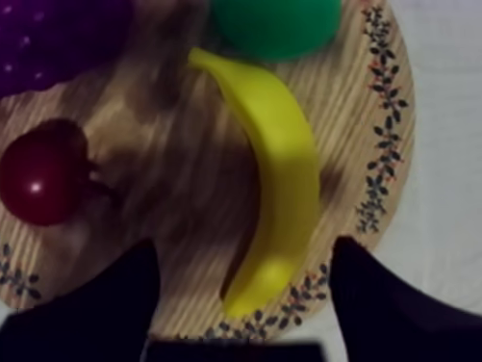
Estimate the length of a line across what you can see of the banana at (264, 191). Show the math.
Actual size ≈ 12.2 cm
Opposite edges: (247, 63), (279, 293)
Size in the image = √((279 - 247)² + (293 - 63)²) = 232 px
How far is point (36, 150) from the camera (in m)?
0.14
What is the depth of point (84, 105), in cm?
18.3
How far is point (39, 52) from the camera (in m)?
0.14
